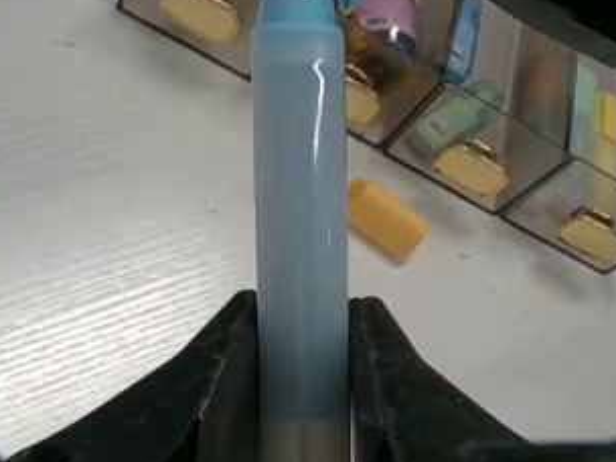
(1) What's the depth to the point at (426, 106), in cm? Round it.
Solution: About 40 cm
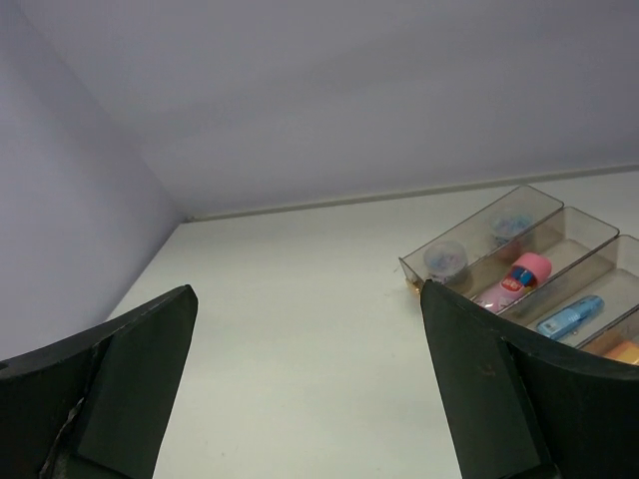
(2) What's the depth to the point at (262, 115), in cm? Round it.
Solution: About 79 cm
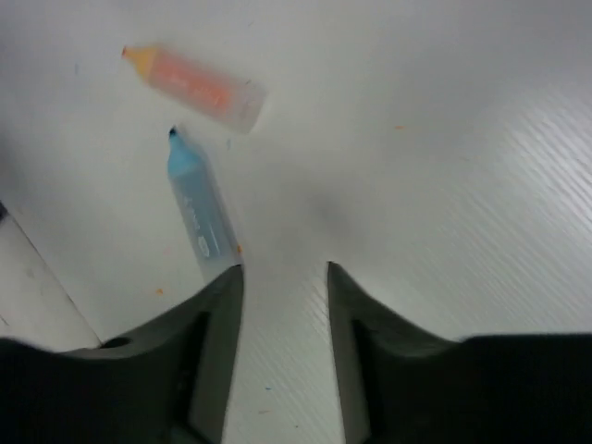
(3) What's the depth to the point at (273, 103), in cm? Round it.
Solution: About 21 cm
